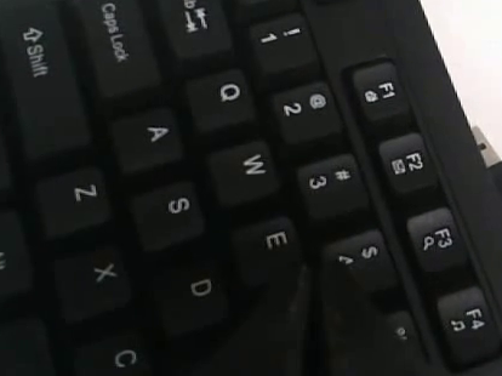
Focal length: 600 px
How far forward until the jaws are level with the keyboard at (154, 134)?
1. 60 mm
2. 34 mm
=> 2. 34 mm
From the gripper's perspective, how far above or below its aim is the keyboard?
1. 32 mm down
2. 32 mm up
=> 2. 32 mm up
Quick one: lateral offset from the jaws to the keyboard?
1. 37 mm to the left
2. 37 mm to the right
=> 1. 37 mm to the left
